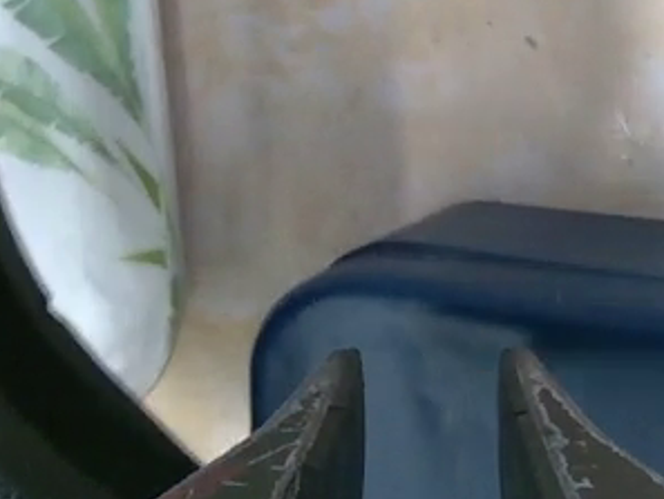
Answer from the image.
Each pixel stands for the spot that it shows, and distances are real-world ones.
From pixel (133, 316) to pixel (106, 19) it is 7.9 cm.
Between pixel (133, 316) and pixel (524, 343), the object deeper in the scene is pixel (133, 316).
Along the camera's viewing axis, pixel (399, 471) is 17.1 cm out.
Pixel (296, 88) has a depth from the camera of 24.2 cm.
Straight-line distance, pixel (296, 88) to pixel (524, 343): 11.2 cm.
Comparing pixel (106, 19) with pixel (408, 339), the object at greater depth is pixel (106, 19).
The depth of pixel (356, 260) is 17.4 cm.
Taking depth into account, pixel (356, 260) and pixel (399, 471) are 3.8 cm apart.
